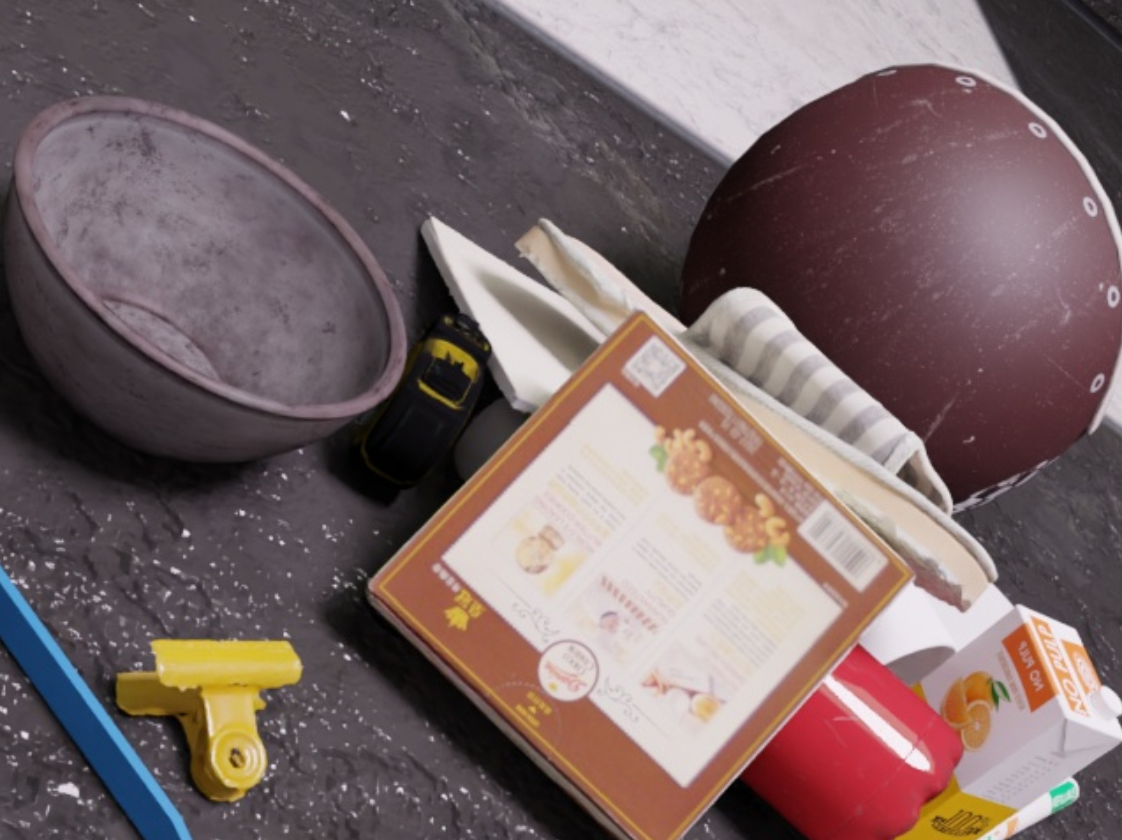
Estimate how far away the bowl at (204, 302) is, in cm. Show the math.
Edges: (6, 287), (392, 287)
Physical size ≈ 13.5 cm
Size in pixels = 392 − 6 = 386 px
Focal length ≈ 1620 px
Distance from the camera = focal length × physical size / size in pixels = 1620 × 13.5 / 386 = 56.7 cm
